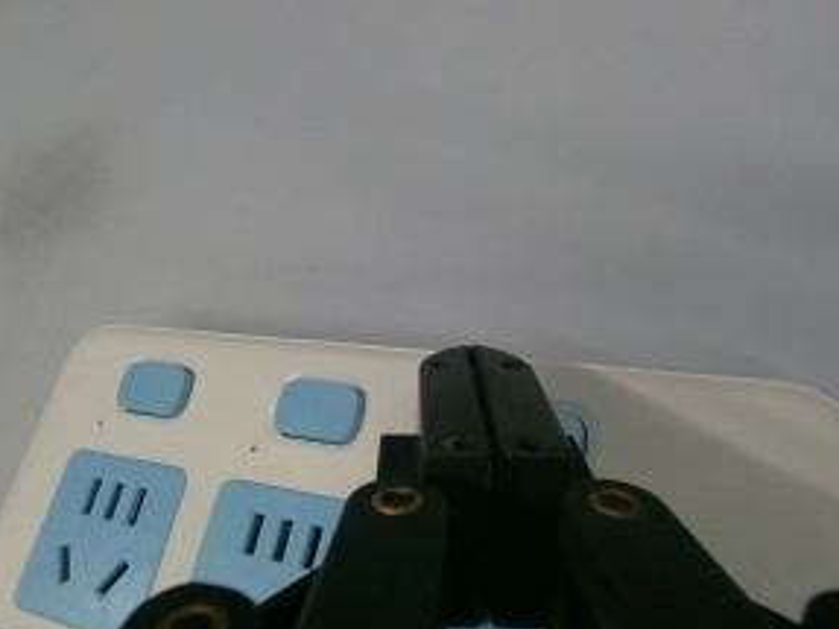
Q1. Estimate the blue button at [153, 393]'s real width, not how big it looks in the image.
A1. 1cm

